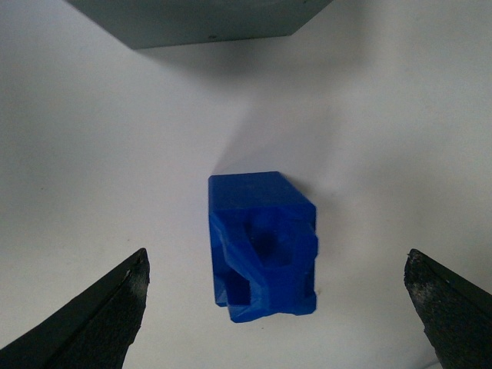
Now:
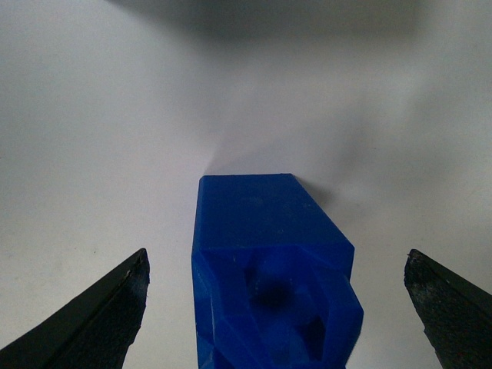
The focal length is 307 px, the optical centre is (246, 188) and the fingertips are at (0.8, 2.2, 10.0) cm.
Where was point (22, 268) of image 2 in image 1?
[73, 255]
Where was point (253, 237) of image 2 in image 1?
[248, 203]
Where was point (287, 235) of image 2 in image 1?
[270, 201]
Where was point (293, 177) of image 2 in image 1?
[279, 173]
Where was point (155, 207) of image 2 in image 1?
[175, 200]
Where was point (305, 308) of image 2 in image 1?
[286, 249]
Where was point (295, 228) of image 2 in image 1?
[276, 198]
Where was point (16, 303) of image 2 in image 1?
[67, 284]
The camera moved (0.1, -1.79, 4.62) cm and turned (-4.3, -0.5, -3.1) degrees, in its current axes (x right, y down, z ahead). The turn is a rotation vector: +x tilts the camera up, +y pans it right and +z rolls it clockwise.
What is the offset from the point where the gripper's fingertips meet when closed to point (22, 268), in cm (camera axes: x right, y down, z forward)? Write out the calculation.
Same point in image 1: (73, 255)
Lens distortion: small
Corrected for the turn = (73, 255) rotated by (4.3, 0.5, 3.1) degrees = (76, 222)
Disparity in x = 76 − 22 = 54 px
Pixels from centre = 76 − 246 = -170 px
Depth = (focal length × move right − pixels from centre × move ahead) ÷ disparity = (307 × 0.1 − (-170) × 4.62) ÷ 54 = (30.7 − (-785.4)) ÷ 54 = 816.1 ÷ 54 = 15.1 cm
Right of the camera = (x − centre x) × depth ÷ focal length = (22 − 246) × 15.1 ÷ 307 = -11.0 cm
Down from the camera = (y − centre y) × depth ÷ focal length = (268 − 188) × 15.1 ÷ 307 = 3.9 cm
Offset = (right, down, depth) − fingertips = (-11.0, 3.9, 15.1) − (0.8, 2.2, 10.0) = (-11.8, 1.7, 5.1) cm
Between the fingers? no
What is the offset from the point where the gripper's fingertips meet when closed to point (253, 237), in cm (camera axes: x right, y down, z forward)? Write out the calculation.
Same point in image 1: (248, 203)
Lens distortion: small
Corrected for the turn = (248, 203) rotated by (4.3, 0.5, 3.1) degrees = (250, 180)
Disparity in y = 180 − 237 = -57 px
Pixels from centre = 180 − 188 = -8 px
Depth = (focal length × move down − pixels from centre × move ahead) ÷ disparity = (307 × (-1.79) − (-8) × 4.62) ÷ (-57) = (-549.53 − (-36.96)) ÷ (-57) = -512.57 ÷ (-57) = 9.0 cm
Right of the camera = (x − centre x) × depth ÷ focal length = (253 − 246) × 9.0 ÷ 307 = 0.2 cm
Down from the camera = (y − centre y) × depth ÷ focal length = (237 − 188) × 9.0 ÷ 307 = 1.4 cm
Offset = (right, down, depth) − fingertips = (0.2, 1.4, 9.0) − (0.8, 2.2, 10.0) = (-0.6, -0.8, -1.0) cm
Between the fingers? maybe
